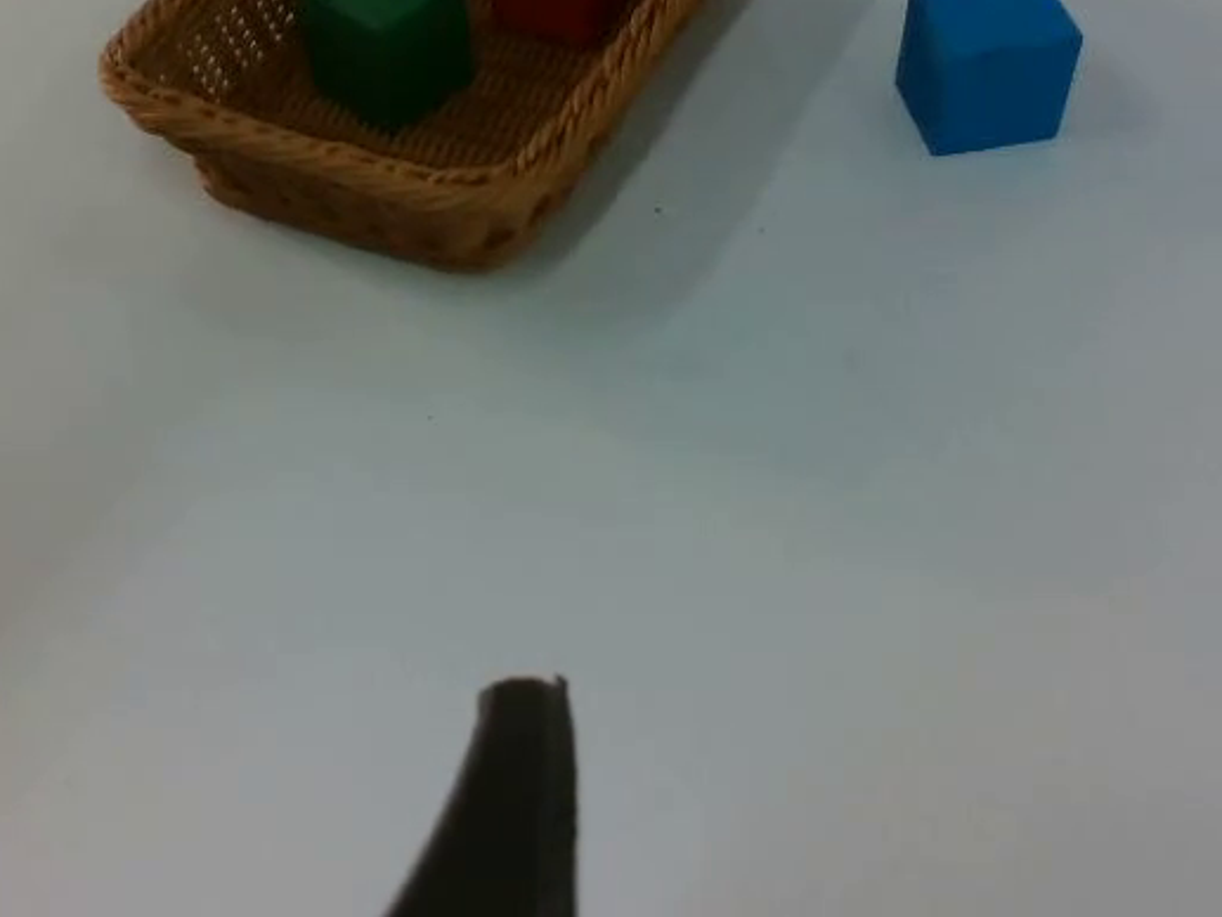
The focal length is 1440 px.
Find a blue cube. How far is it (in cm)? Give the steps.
Pixel: (986, 60)
Opposite edges: (895, 73), (1080, 47)
Size in pixels = sqrt((1080 - 895)^2 + (73 - 47)^2) = 187 px
Physical size: about 7.2 cm
Distance = focal length * physical size / size in pixels = 1440 * 7.2 / 187 = 55.4 cm
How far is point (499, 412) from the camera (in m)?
0.50
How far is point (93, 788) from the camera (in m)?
0.42
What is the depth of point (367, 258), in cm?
56.0
